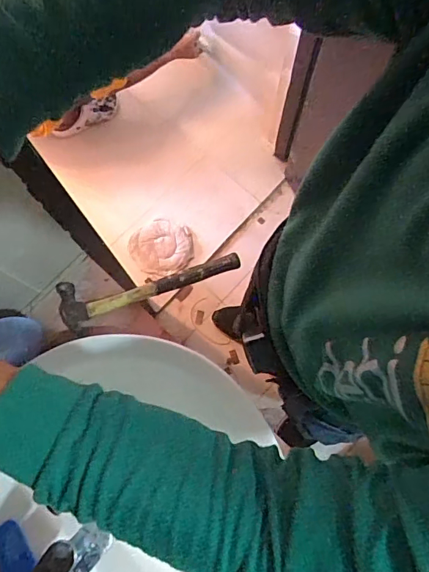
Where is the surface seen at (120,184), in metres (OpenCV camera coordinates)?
(-0.309, -0.333, 1.467)

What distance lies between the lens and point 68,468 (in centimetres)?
27.3

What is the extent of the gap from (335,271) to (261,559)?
0.745 feet

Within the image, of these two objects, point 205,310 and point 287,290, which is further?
point 205,310

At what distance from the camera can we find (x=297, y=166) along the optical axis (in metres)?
1.312

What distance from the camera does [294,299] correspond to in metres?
0.486

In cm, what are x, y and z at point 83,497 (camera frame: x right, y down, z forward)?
(-7.9, 12.7, 26.9)

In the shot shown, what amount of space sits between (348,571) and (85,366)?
48.1 cm

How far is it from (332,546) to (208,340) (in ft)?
3.783

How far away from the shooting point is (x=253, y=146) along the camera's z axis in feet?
4.588

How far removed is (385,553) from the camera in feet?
0.727

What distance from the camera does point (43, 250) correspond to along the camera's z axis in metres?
0.724

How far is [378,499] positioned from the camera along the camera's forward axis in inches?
9.21

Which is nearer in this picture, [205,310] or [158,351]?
[158,351]

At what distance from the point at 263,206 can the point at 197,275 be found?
0.774 metres

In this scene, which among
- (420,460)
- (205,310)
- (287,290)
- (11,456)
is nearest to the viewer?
(420,460)

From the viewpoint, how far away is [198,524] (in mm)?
260

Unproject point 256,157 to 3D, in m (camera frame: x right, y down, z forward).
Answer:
(0.134, -0.405, 1.413)

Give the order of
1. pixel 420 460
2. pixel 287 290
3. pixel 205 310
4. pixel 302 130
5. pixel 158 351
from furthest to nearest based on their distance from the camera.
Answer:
pixel 205 310
pixel 302 130
pixel 158 351
pixel 287 290
pixel 420 460

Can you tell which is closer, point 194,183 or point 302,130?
point 302,130

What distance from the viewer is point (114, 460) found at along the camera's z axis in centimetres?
27.3

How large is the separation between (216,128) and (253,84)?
167mm

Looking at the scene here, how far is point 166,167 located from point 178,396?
1.007 m
